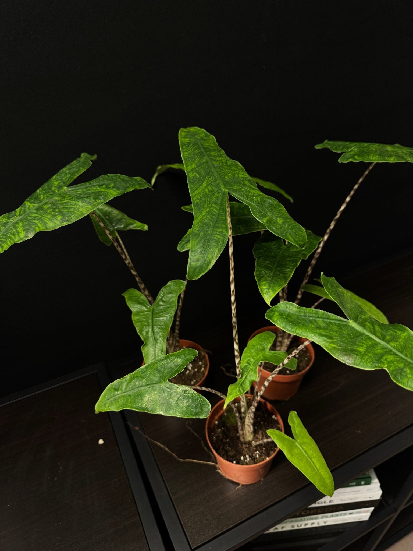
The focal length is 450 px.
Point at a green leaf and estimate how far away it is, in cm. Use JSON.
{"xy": [214, 199], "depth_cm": 52.5}
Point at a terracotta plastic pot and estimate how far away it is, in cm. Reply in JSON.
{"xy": [233, 468], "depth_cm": 68.4}
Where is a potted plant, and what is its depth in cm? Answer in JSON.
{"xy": [164, 367], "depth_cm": 58.9}
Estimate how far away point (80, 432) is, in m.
0.803
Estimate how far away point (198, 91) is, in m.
0.766
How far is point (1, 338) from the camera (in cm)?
85.2
